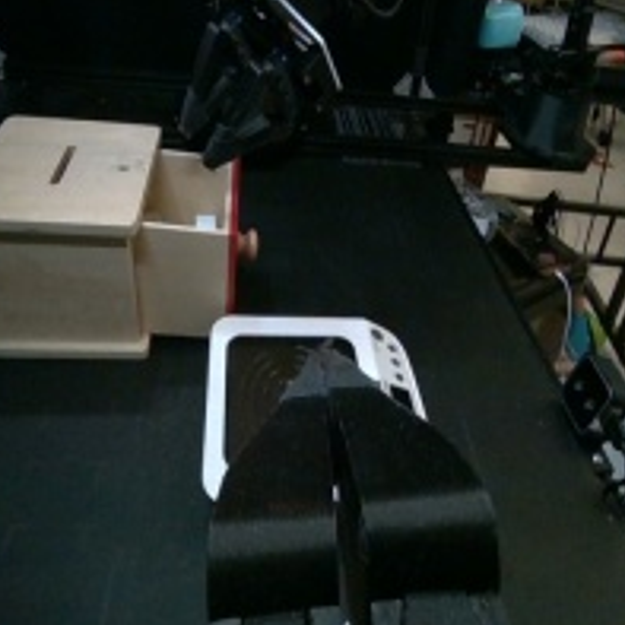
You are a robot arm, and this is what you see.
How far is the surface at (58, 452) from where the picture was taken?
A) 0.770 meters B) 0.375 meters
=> B)
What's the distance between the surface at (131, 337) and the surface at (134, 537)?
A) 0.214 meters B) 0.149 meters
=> B)
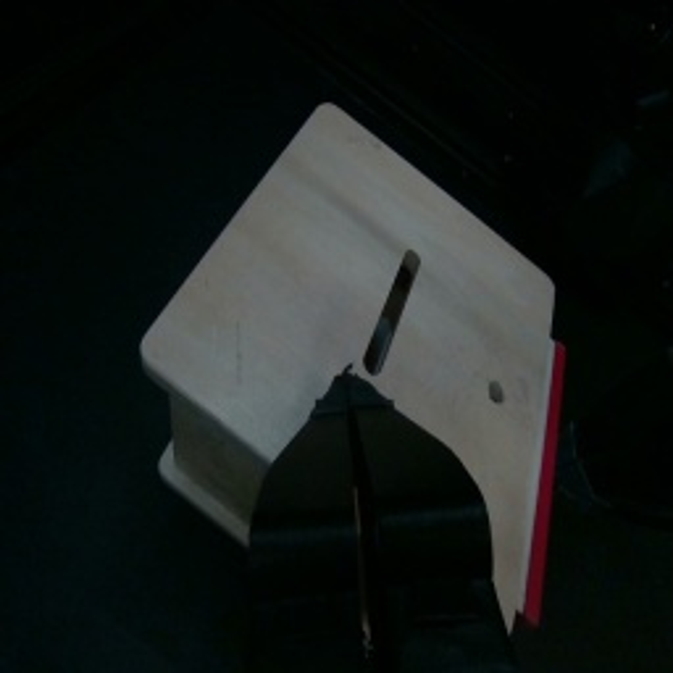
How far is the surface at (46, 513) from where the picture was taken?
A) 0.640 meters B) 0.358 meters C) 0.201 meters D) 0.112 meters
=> C)
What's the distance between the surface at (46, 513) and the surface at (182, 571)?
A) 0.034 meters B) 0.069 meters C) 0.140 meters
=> B)
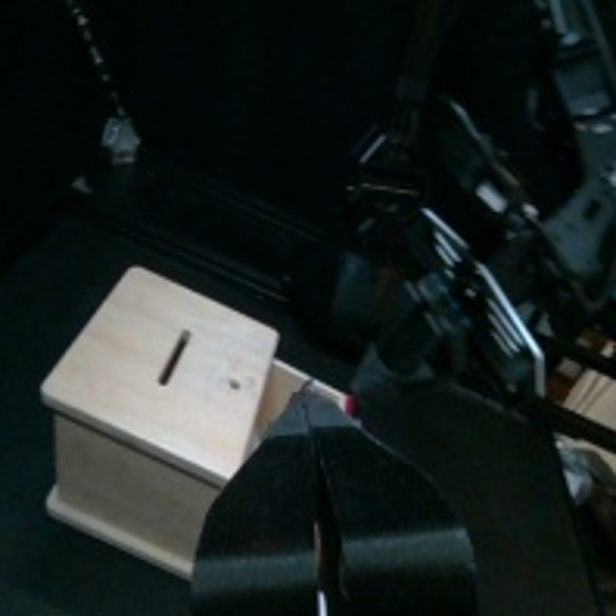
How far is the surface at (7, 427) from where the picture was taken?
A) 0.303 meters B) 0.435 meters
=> B)
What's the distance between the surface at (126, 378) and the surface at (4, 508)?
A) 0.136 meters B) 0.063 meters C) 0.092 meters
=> A)
